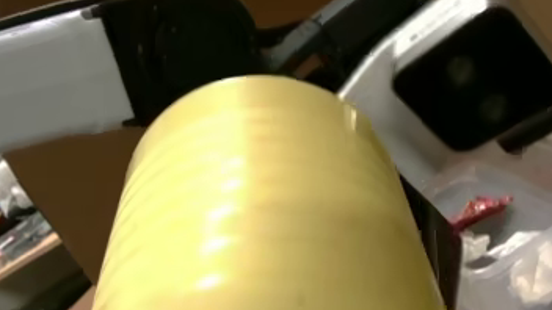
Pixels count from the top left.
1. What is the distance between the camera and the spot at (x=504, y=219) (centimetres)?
60.3
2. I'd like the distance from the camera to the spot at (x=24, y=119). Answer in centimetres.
23.3
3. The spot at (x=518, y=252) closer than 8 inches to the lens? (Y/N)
N
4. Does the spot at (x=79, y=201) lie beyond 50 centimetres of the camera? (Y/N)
Y
